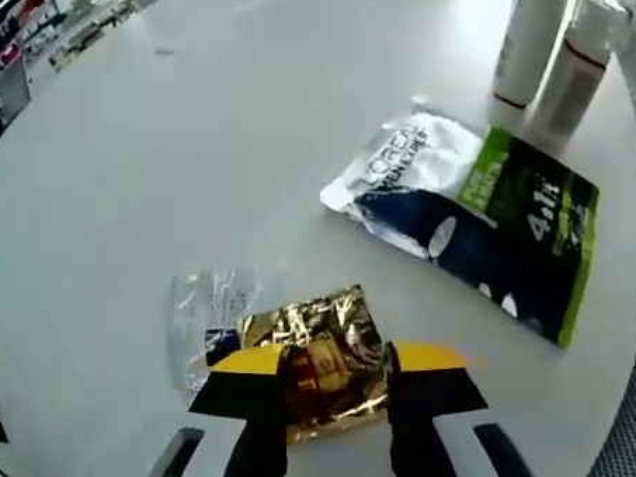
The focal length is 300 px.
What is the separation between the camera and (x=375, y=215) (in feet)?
0.505

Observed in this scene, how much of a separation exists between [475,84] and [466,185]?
4.58 inches

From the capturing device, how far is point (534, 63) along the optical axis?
0.111 meters

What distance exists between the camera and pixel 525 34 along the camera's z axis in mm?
100

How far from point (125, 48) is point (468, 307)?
25.35 inches

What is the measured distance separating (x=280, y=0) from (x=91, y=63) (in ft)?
1.400

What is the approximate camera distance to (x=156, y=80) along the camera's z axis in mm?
276

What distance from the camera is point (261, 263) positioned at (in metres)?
0.153

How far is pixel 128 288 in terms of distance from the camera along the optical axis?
0.511 feet

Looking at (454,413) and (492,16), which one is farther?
(492,16)

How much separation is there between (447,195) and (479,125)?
7.4 centimetres

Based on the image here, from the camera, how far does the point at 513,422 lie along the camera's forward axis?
0.096m

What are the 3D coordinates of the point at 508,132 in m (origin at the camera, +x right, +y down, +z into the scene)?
(0.131, -0.070, 0.164)

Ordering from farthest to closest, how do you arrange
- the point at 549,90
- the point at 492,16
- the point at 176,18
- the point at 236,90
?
the point at 176,18
the point at 492,16
the point at 236,90
the point at 549,90

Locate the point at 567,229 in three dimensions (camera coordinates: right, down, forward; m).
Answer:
(0.148, -0.002, 0.130)

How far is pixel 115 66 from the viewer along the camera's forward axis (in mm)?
347

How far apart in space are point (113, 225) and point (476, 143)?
26.1 cm

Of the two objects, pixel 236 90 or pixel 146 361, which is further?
pixel 236 90

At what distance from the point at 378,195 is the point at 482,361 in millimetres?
102

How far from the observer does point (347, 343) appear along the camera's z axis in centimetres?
12.2

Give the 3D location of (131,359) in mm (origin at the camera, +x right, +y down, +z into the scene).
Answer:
(-106, 71, 134)

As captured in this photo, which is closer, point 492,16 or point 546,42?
point 546,42

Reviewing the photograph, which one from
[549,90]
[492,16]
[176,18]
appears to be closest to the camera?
[549,90]
